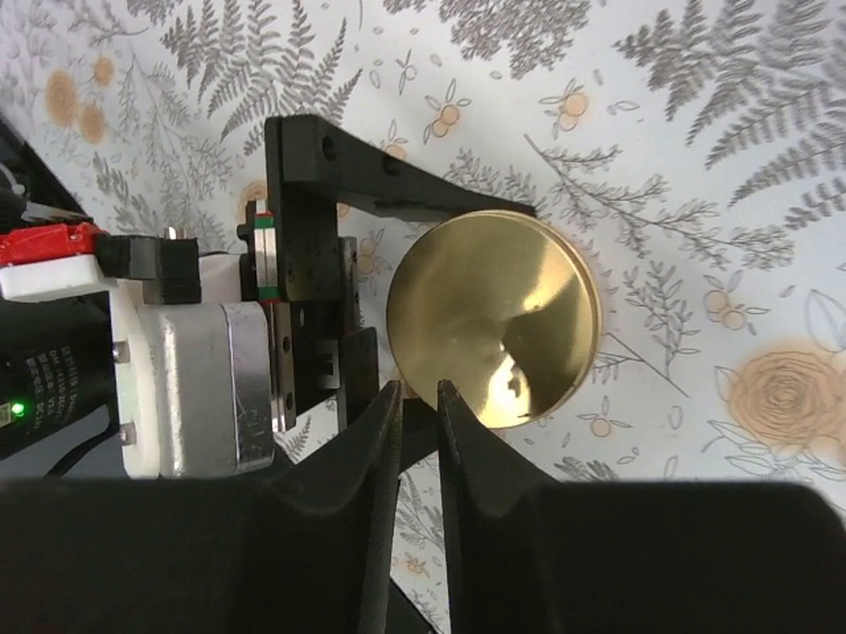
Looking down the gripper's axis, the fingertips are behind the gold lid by 46mm.
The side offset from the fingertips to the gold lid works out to 28mm to the right.
